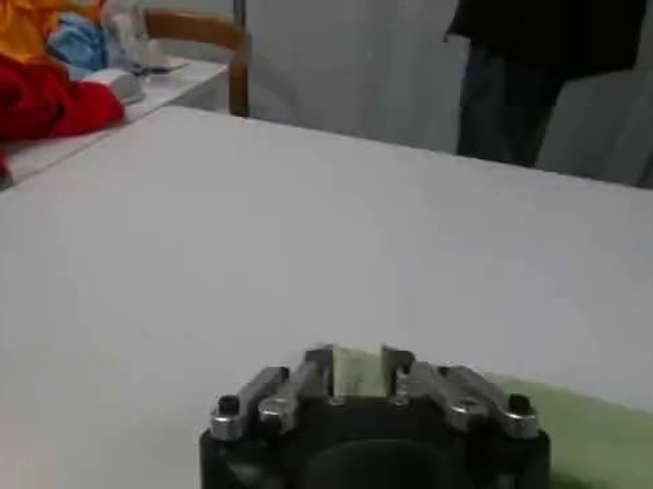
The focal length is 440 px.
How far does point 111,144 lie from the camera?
1.767 feet

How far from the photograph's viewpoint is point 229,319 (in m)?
0.313

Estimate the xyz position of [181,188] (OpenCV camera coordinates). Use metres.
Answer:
(-0.152, -0.059, 0.464)

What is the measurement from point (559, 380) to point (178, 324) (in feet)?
0.863

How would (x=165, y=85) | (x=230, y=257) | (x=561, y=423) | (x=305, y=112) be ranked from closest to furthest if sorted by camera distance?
(x=561, y=423) < (x=230, y=257) < (x=165, y=85) < (x=305, y=112)

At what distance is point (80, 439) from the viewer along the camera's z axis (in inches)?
9.07

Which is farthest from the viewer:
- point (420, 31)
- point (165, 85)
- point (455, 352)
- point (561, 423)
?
point (420, 31)

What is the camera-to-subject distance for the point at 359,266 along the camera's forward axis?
1.247ft

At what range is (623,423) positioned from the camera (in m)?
0.252

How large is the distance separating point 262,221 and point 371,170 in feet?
0.598

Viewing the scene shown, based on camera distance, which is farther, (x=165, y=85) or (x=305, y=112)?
(x=305, y=112)

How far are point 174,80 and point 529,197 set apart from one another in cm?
62.6

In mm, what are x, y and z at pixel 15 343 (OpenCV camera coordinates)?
(-197, 63, 278)

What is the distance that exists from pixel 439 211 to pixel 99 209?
34.1 cm

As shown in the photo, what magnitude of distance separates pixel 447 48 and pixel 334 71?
1.472 feet

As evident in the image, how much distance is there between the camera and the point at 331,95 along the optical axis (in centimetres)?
184.8

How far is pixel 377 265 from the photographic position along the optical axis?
15.13 inches

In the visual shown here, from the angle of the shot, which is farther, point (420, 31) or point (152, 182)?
point (420, 31)

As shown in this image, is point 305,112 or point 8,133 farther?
point 305,112

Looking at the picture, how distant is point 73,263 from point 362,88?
1.639 metres

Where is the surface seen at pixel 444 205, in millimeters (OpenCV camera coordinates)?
(133, -44, 490)

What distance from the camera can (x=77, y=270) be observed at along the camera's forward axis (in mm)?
341

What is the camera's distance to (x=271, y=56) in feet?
5.969
